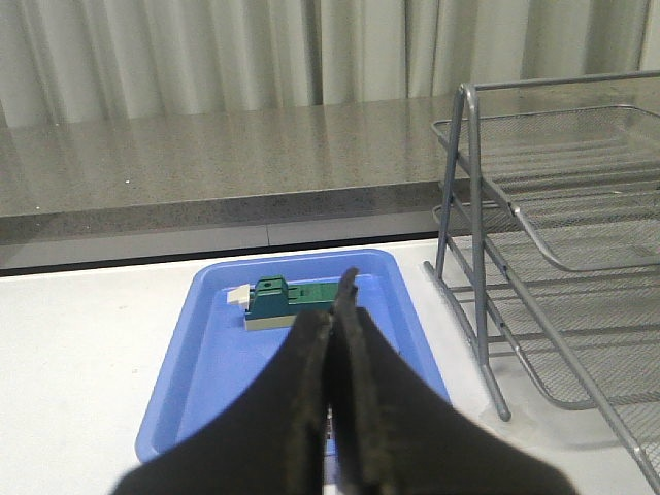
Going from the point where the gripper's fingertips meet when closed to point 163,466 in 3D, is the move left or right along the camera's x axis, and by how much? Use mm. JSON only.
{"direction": "left", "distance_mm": 18}

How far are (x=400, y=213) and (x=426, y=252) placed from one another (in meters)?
0.066

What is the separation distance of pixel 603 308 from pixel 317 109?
2.583 ft

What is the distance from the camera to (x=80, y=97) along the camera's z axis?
1187 mm

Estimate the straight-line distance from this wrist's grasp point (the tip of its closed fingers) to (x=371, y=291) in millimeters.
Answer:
517

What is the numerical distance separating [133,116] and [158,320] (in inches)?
29.09

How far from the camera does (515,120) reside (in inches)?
24.93

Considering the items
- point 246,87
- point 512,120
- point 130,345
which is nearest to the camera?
point 130,345

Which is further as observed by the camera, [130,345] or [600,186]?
[130,345]

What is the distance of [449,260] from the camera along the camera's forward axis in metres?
0.671

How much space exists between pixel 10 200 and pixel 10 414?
37.7 centimetres

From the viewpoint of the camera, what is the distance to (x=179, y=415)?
1.502 feet

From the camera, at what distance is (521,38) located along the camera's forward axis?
1.190 m

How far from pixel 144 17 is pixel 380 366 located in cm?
124.2

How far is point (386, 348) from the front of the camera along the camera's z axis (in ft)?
0.301

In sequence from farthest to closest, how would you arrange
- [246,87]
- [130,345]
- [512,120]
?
[246,87] → [512,120] → [130,345]

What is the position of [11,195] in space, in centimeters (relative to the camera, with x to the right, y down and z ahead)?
(-47.6, -4.7, 76.6)

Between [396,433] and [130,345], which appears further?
[130,345]

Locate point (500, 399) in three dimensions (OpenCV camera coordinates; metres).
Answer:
(0.148, 0.151, 0.448)

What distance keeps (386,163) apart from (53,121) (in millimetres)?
875

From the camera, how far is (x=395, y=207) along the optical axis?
2.378 feet

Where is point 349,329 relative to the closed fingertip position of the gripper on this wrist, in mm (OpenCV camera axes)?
(4, -13, -17)

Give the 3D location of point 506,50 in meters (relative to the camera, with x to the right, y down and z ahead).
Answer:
(0.415, -0.418, 1.210)

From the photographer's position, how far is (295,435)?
0.064 metres

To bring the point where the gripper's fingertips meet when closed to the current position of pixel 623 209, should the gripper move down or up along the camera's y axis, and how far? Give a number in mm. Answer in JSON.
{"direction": "up", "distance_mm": 49}

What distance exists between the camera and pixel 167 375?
0.475 m

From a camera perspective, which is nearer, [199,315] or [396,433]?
[396,433]
